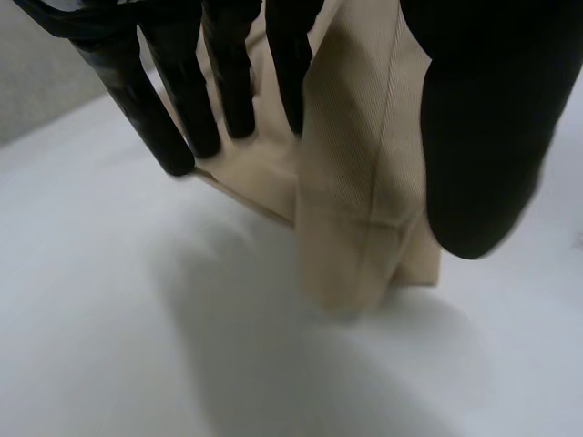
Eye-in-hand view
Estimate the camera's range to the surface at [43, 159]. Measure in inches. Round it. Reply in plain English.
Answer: The range from the camera to the surface at [43, 159] is 19 inches.
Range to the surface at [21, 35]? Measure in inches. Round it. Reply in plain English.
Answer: From where the picture was taken, the surface at [21, 35] is about 20 inches away.
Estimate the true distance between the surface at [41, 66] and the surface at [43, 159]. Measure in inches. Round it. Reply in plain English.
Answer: The distance from the surface at [41, 66] to the surface at [43, 159] is 7 inches.
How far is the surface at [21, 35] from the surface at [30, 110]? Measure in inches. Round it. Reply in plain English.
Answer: distance from the surface at [21, 35] to the surface at [30, 110] is roughly 4 inches
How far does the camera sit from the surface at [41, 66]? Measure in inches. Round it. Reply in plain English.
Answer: The range from the camera to the surface at [41, 66] is 21 inches.
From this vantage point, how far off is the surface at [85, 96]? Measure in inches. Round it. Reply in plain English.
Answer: From the lens, the surface at [85, 96] is about 23 inches away.
